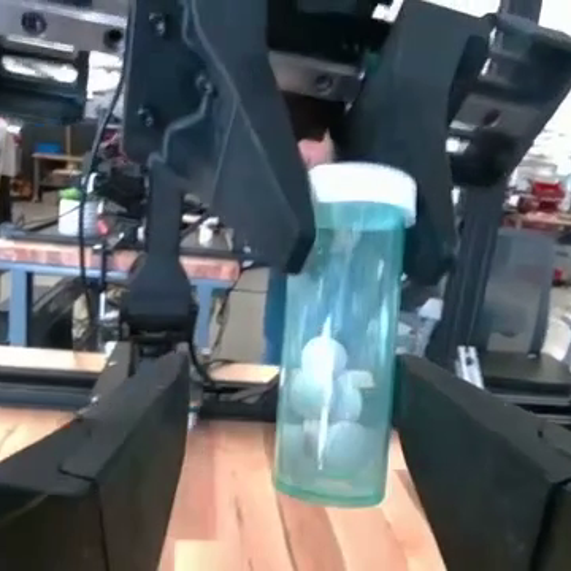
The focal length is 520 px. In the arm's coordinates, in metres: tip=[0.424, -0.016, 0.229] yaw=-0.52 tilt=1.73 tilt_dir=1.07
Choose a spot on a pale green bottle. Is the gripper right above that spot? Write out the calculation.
Pale green bottle: pixel (338, 357)
Spot straight below the gripper: (301, 379)
Error right in the picture ≈ 0.005 m
Error up in the picture ≈ -0.009 m, ignoring height (the point only appears above the landing spot because of the viewpoint)
Picture right, in the arm's axes = (cos(yaw), sin(yaw)) = (cos(-0.52), sin(-0.52)) = (0.868, -0.497)
Picture up, in the arm's axes = (-sin(yaw), cos(yaw)) = (0.497, 0.868)
Move = error right · picture right + error up · picture up = 0.005 · (0.868, -0.497) + (-0.009) · (0.497, 0.868) = (0.000, -0.010) m
Target = tip + move = (0.424, -0.016) + (0.000, -0.010) = (0.424, -0.026) m
Distance to move = √(0.000² + (-0.010)²) = 0.010 m
Lined up (within 0.02 m)? 0.010 < 0.02, so yes
